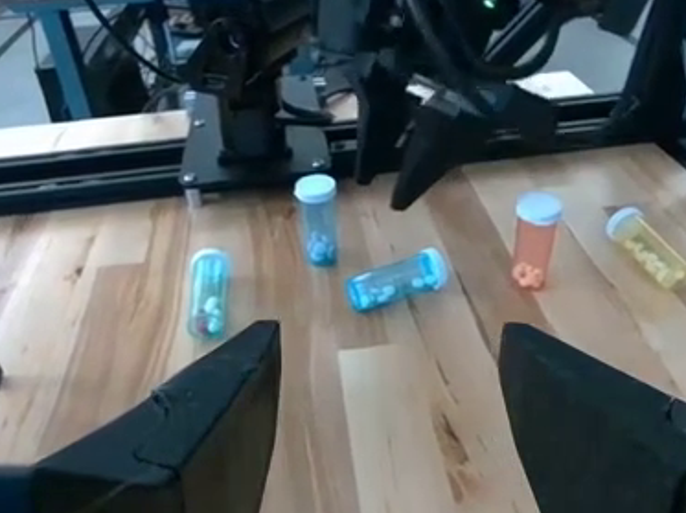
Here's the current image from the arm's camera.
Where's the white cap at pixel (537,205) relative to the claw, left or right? right
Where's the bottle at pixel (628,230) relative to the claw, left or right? right
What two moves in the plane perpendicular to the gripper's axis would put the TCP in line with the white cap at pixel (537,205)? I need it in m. 0.104 metres right, 0.043 metres down
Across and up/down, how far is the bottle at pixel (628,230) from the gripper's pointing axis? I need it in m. 0.183 metres right, 0.074 metres down
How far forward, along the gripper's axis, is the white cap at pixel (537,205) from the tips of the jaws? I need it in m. 0.251 metres
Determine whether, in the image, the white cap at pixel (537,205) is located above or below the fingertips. above
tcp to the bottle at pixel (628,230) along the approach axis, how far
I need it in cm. 29.5 centimetres
